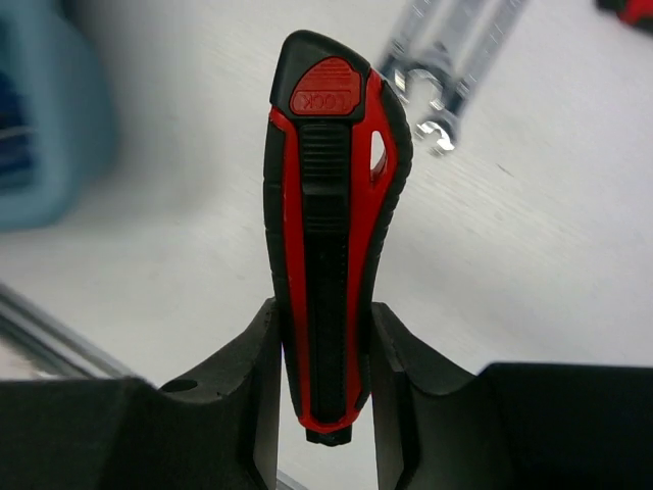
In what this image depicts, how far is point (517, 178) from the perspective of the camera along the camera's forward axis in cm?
25.4

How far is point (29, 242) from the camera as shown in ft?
1.020

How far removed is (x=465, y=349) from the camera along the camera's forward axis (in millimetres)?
273

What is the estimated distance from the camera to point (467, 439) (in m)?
0.031

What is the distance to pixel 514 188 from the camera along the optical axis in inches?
10.06

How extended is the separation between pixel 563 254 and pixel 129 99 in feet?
1.036

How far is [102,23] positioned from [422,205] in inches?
10.14

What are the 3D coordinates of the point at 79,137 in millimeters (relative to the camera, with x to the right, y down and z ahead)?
(-134, -59, 211)

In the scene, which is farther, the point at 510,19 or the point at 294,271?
the point at 510,19

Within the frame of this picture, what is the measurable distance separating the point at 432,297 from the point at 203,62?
224 mm

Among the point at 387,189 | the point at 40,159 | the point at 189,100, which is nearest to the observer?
the point at 387,189

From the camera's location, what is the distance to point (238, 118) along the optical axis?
275 millimetres

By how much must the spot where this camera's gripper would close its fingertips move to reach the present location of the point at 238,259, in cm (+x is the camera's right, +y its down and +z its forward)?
(-6.5, -1.5, 14.0)

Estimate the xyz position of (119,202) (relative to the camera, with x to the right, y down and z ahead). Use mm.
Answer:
(-157, -33, 296)

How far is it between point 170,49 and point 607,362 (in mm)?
362

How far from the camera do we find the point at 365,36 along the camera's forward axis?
0.841ft

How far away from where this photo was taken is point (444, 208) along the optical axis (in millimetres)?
263

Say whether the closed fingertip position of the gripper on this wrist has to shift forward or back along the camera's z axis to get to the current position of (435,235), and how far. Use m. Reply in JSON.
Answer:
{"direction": "forward", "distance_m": 0.118}

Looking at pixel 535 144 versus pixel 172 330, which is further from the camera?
pixel 172 330

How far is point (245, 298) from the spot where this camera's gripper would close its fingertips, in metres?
0.156

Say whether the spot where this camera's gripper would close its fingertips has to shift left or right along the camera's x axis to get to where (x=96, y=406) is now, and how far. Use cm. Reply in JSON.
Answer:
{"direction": "left", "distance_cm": 1.8}

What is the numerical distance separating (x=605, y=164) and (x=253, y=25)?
9.56 inches

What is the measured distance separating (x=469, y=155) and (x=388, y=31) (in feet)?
0.311

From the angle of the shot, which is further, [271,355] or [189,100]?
[189,100]

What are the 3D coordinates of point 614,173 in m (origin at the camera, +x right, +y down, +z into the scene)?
(0.175, -0.046, 0.246)

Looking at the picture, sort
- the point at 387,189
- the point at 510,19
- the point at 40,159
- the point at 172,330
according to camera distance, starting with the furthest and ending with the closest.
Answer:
1. the point at 172,330
2. the point at 510,19
3. the point at 40,159
4. the point at 387,189

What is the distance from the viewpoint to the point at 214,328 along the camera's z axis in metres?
0.298
